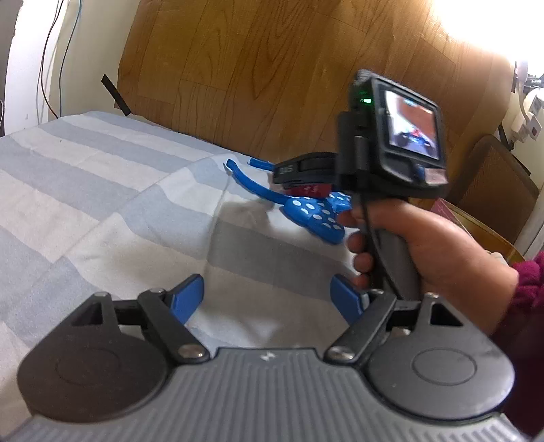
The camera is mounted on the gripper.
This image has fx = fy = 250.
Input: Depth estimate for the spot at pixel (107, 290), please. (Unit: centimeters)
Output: 13.1 cm.
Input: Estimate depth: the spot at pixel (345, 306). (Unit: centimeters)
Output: 11.5 cm.
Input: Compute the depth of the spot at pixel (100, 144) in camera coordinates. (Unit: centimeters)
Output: 28.8 cm.
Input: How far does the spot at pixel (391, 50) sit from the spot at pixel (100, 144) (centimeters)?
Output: 47.1 cm.
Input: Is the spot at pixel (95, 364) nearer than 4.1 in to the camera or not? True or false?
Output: True.
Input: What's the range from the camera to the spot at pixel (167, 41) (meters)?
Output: 0.338 m.
